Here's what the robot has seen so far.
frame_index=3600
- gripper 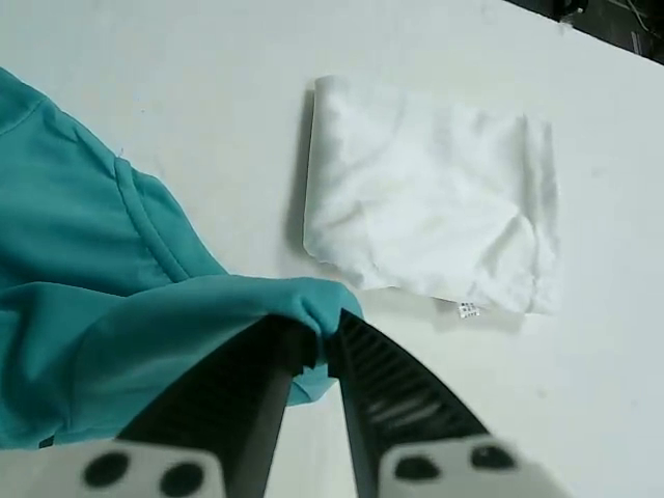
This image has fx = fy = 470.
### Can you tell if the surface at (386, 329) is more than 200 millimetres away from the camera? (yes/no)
yes

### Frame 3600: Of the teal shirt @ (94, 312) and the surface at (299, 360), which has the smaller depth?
the surface at (299, 360)

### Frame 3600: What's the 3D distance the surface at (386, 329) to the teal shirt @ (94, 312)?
144 millimetres

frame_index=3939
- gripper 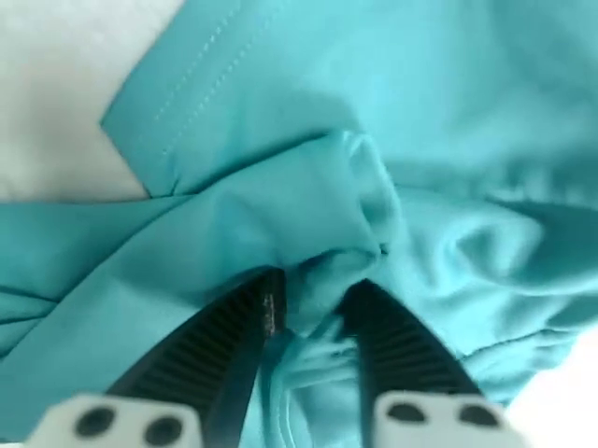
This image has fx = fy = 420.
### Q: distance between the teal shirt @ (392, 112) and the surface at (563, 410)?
146 millimetres

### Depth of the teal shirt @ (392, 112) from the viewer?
107 millimetres

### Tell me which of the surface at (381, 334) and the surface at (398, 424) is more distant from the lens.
the surface at (381, 334)

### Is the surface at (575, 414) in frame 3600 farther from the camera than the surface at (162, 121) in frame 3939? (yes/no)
yes

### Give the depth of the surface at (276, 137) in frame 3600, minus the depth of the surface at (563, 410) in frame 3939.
108 millimetres

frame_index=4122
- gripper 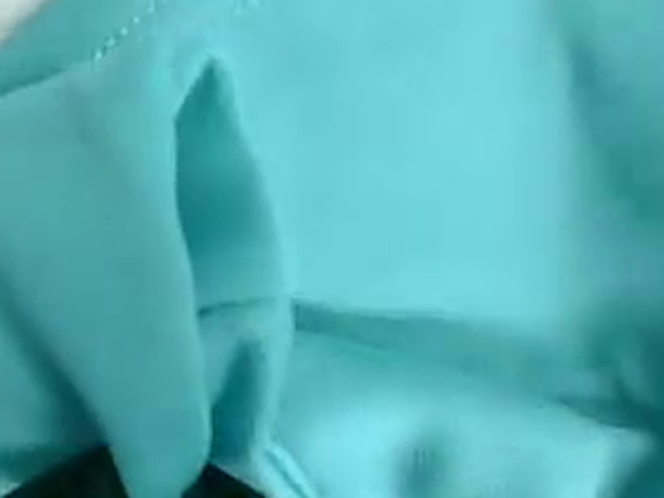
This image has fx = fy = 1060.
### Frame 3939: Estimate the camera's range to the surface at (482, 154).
111 millimetres

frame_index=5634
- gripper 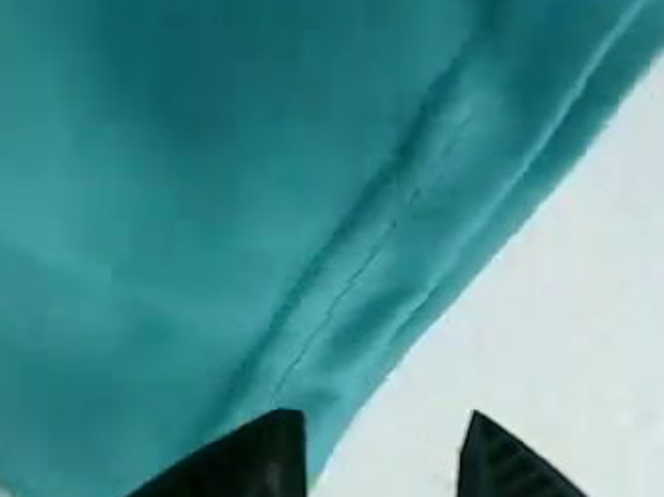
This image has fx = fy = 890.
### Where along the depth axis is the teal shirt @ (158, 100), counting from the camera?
169 millimetres

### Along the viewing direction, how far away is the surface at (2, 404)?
185 millimetres

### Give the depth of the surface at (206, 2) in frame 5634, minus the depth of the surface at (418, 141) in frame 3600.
-125 millimetres

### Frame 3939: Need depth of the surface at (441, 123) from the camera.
108 millimetres

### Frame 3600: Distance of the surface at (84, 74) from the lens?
254 millimetres

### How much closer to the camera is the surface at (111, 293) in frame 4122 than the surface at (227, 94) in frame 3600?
150 millimetres

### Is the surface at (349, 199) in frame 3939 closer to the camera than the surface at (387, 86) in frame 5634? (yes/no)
yes

